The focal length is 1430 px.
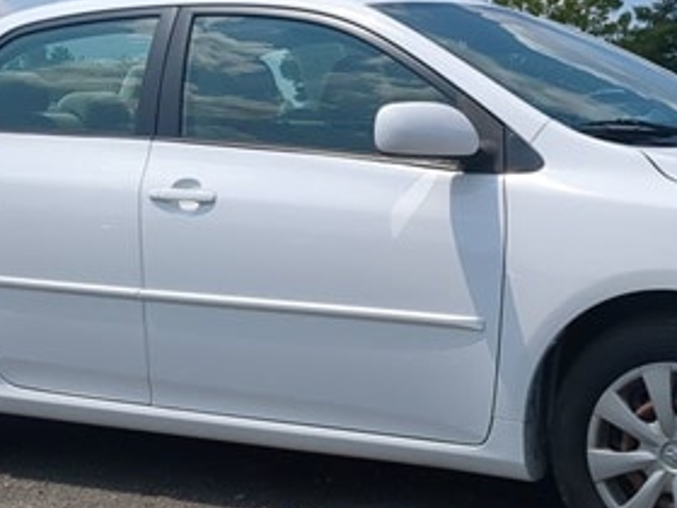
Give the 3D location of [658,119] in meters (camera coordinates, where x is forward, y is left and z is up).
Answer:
(4.27, -0.97, 0.41)

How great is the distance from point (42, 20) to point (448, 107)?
1840 millimetres

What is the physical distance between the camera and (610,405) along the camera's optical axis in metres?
3.72

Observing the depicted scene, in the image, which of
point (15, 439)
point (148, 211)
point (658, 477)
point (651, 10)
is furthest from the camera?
point (651, 10)

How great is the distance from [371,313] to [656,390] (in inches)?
34.2

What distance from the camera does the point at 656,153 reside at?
3.85 m

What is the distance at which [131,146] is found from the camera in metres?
4.68

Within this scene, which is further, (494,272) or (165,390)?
(165,390)

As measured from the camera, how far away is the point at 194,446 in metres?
5.38

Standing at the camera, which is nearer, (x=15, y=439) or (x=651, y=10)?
(x=15, y=439)

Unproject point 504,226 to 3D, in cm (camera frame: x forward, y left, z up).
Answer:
(387, -45, 8)

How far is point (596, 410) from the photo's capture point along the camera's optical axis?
3748mm

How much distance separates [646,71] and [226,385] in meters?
1.80

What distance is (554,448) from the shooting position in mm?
3851

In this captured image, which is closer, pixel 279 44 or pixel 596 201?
pixel 596 201

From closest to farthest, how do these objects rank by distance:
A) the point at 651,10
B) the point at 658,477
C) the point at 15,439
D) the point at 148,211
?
the point at 658,477
the point at 148,211
the point at 15,439
the point at 651,10

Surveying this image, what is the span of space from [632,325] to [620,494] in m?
0.46

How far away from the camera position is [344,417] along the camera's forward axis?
13.9ft

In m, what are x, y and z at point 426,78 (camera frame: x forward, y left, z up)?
(4.19, -0.26, 0.52)

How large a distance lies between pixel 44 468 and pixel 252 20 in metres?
1.79

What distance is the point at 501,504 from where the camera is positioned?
4447mm

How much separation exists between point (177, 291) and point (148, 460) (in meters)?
1.00

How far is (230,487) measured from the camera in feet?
15.7
